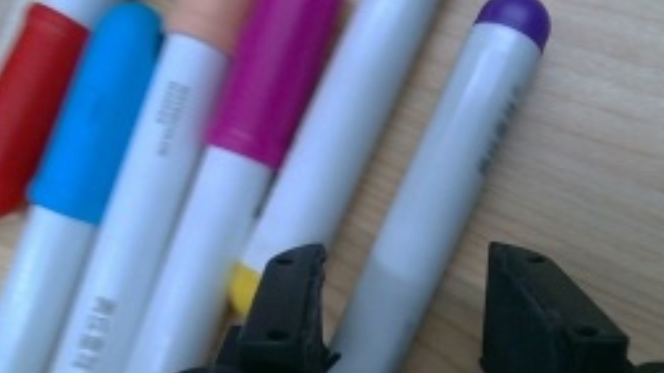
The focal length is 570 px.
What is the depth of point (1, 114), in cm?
12.0
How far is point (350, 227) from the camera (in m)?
0.123
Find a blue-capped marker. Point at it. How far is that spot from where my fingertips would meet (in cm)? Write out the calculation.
Where the fingertips would meet: at (401, 282), depth ≈ 11.2 cm
Blue-capped marker: at (72, 185), depth ≈ 11.6 cm
Forward = object depth - fingertip depth = 11.6 - 11.2 = 0.4 cm
Right of the fingertips ≈ -6.7 cm
Down from the fingertips ≈ -2.0 cm
Total distance = sqrt(forward^2 + right^2 + down^2) = sqrt(0.4^2 + (-6.7)^2 + (-2.0)^2) = 7.0 cm
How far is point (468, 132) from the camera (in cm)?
10.7
